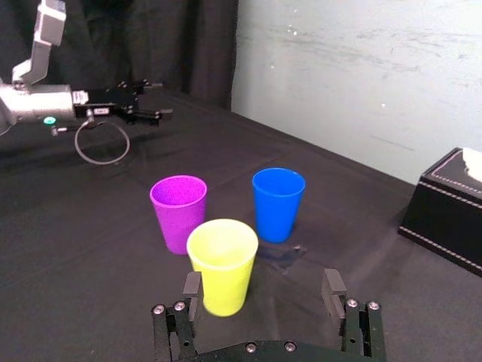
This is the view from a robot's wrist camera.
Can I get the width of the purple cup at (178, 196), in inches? 2.1 in.
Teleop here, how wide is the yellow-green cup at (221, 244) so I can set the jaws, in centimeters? 5.5 cm.
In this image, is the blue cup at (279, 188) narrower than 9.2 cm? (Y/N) Y.
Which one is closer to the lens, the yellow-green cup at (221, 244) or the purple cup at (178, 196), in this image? The yellow-green cup.
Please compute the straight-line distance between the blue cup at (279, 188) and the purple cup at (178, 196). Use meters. 0.134 m.
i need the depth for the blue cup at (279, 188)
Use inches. 15.9 in.
